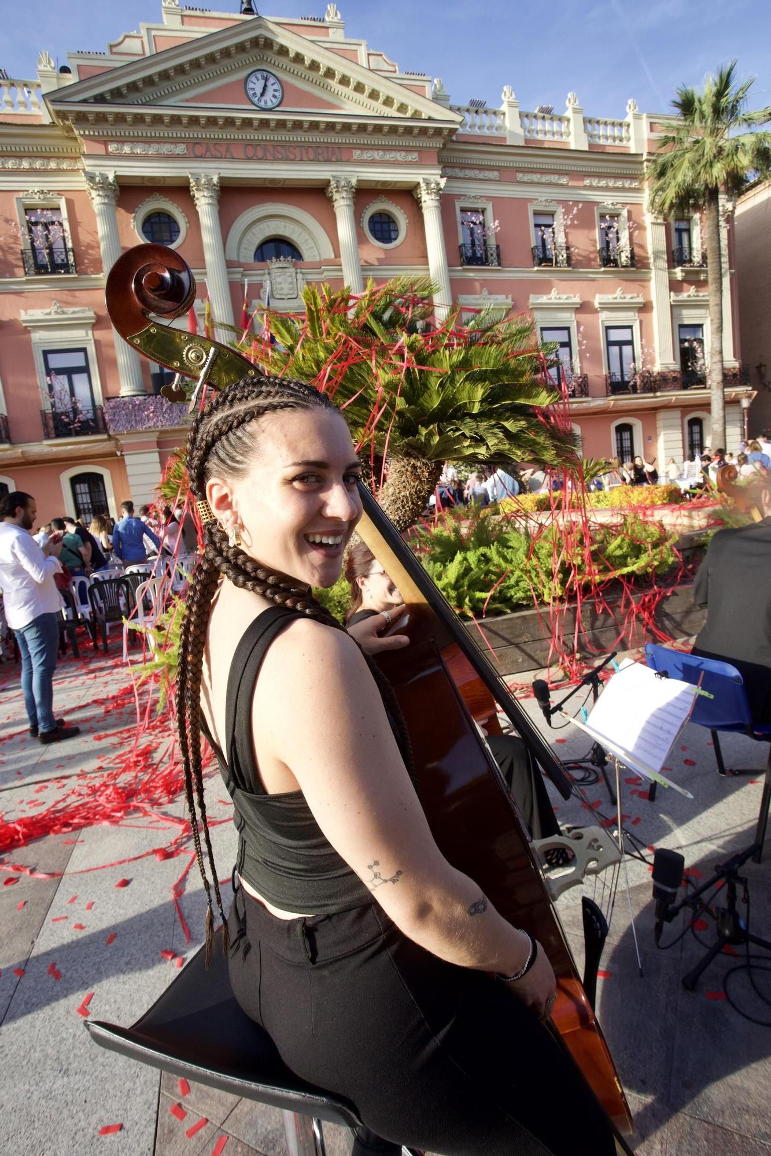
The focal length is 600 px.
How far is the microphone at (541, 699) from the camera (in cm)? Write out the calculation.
Opposite edges: (539, 679), (549, 726)
True size parallel to the image plane ≈ 26.0 cm
Size in pixels = √((549 − 539)² + (726 − 679)²) = 48 px
Depth = focal length × true size / size in pixels = 600 × 26.0 / 48 = 325.0 cm
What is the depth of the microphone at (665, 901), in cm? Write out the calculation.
Opposite edges: (666, 849), (657, 945)
True size parallel to the image plane ≈ 32.3 cm
Size in pixels = √((666 − 657)² + (945 − 849)²) = 96 px
Depth = focal length × true size / size in pixels = 600 × 32.3 / 96 = 201.9 cm
